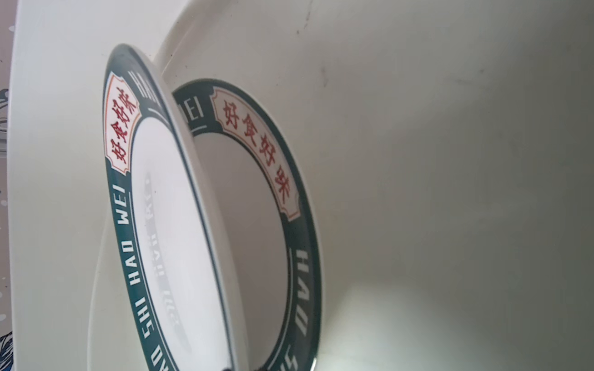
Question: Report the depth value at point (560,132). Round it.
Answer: ~3 in.

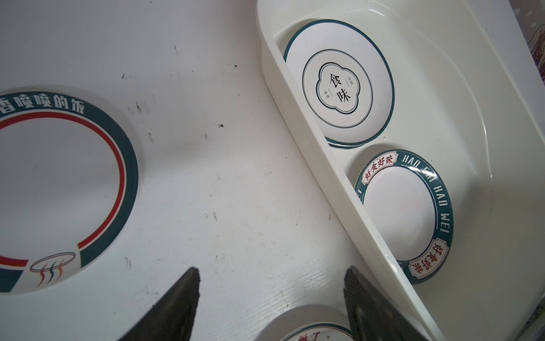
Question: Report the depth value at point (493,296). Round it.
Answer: ~10 in.

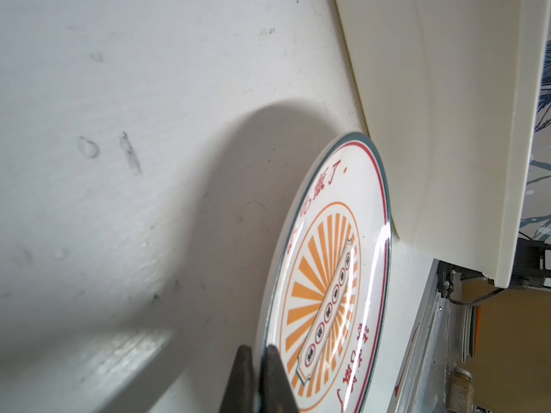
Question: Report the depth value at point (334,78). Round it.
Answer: ~7 in.

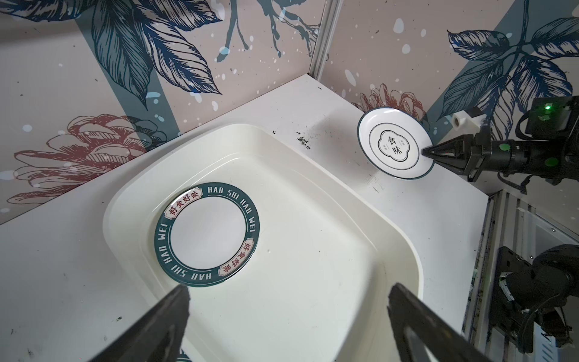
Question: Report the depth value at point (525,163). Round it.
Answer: ~14 in.

